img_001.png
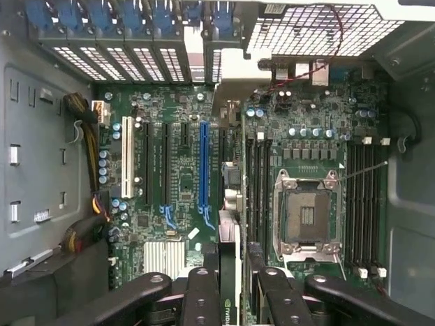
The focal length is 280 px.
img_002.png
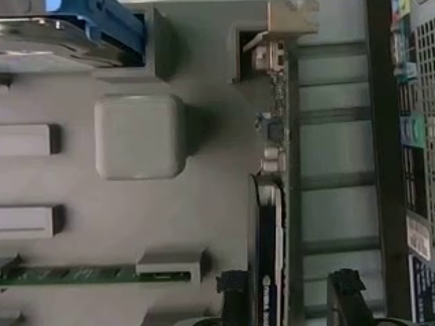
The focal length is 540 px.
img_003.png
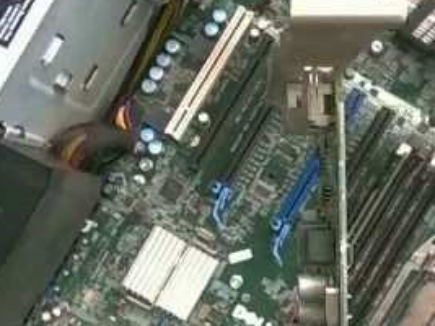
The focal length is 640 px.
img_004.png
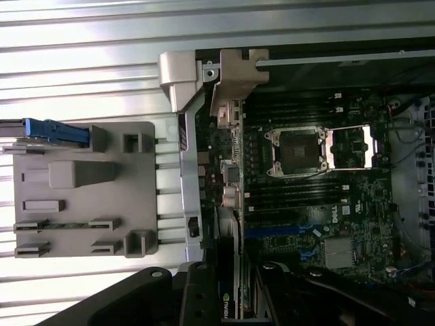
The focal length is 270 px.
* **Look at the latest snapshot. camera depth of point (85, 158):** 0.41 m.
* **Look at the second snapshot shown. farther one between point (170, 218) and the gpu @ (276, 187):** Point (170, 218).
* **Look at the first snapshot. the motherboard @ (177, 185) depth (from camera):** 0.30 m.
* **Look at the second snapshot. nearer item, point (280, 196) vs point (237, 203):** Point (280, 196).
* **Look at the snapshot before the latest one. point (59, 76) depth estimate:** 0.31 m.
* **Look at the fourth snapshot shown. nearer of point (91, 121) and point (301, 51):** Point (301, 51).
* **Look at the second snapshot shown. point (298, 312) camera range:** 0.33 m.
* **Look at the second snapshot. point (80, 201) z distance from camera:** 0.33 m.
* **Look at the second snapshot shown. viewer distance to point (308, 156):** 0.33 m.
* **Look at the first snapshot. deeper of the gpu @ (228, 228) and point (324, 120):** Point (324, 120).
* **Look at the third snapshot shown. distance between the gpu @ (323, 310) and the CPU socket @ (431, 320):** 0.25 m.
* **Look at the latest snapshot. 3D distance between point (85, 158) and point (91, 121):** 0.06 m.
